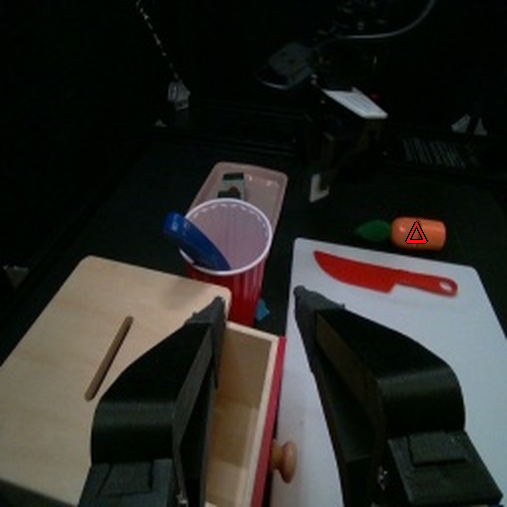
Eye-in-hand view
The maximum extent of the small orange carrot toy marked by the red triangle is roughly 5 in.
